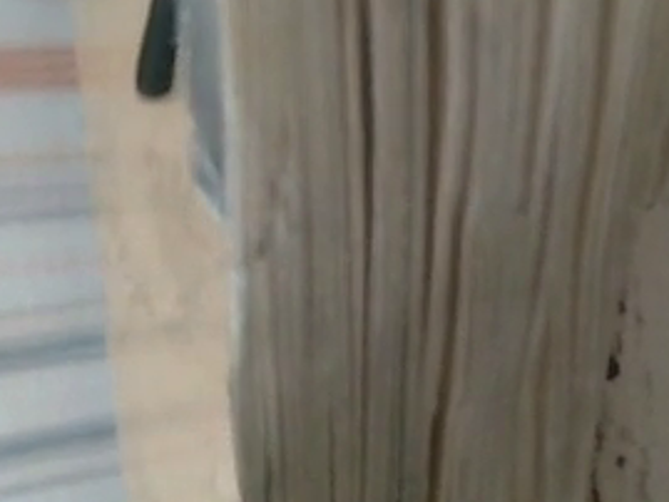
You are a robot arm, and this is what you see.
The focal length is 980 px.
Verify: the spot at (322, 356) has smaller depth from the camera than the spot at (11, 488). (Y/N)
Y
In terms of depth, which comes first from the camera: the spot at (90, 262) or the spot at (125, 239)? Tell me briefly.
The spot at (125, 239) sits closer.
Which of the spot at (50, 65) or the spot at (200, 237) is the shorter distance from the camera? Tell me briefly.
Going with the spot at (200, 237).
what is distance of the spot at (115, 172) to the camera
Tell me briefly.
The camera is 69.4 cm from the spot at (115, 172).
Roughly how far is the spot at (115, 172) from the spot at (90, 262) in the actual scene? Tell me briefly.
Around 13.3 cm.
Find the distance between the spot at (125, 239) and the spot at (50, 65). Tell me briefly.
Around 18.8 cm, point to point.
